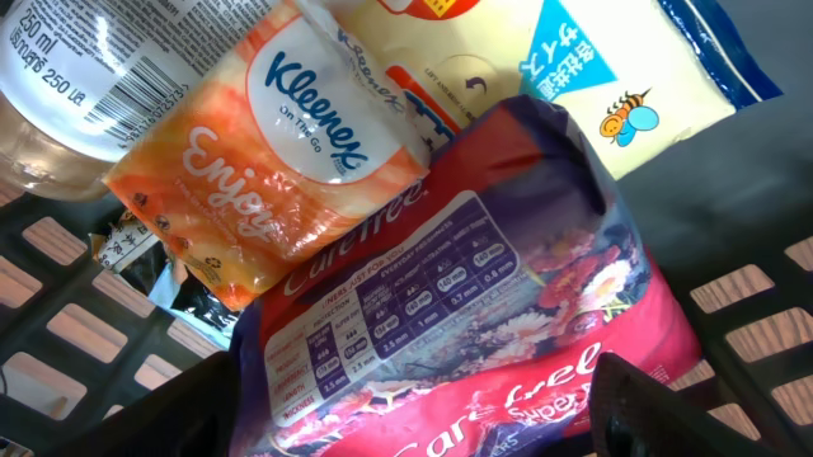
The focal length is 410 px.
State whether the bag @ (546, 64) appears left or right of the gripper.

Right!

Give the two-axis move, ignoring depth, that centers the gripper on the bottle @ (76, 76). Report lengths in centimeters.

Roughly 8.7 cm to the left and 6.1 cm up.

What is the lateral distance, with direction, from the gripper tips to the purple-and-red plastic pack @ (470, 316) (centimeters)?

I'd say 1.4 cm to the right.

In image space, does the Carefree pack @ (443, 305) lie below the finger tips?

No.

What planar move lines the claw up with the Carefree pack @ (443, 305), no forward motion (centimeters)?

Slide 0.9 cm to the right and 1.7 cm up.

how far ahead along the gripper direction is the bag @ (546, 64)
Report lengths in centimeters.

Roughly 5.6 cm ahead of the tips.

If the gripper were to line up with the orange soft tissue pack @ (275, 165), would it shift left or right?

Easy: left.

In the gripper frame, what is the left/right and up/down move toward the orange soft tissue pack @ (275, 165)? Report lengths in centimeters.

Aligning the claw with the orange soft tissue pack @ (275, 165) in gripper coordinates takes 3.1 cm to the left and 4.3 cm up.

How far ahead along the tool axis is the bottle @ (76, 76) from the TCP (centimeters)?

Still 4.4 cm.

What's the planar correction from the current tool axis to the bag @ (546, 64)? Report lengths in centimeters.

In the tool frame, pointing the fingers straight at the bag @ (546, 64) calls for a shift of 4.0 cm to the right and 6.3 cm up.

